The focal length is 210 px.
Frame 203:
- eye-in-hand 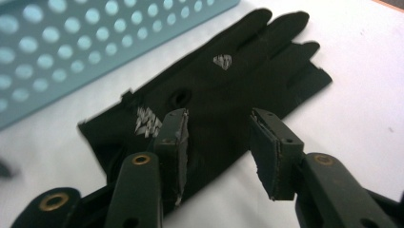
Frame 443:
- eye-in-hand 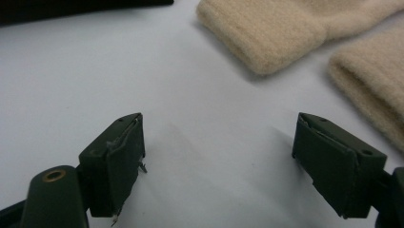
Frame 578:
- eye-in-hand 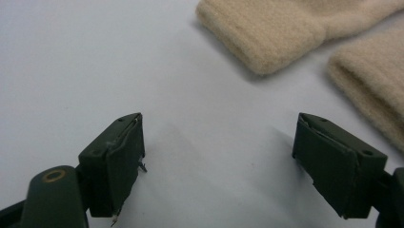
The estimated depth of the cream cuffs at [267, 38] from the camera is 11.9 cm.
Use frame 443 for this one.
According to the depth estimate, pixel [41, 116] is 11.5 cm from the camera.
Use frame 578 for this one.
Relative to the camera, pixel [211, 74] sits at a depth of 13.0 cm.
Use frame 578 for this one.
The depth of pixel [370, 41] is 11.7 cm.
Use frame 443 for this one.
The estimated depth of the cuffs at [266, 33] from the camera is 12.1 cm.
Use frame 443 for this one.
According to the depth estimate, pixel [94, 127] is 11.2 cm from the camera.
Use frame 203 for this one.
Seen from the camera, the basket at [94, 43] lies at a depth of 16.1 cm.
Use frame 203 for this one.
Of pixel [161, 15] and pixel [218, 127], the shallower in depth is pixel [218, 127].
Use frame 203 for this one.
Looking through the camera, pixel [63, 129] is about 16.3 cm away.
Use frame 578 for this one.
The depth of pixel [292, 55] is 11.9 cm.
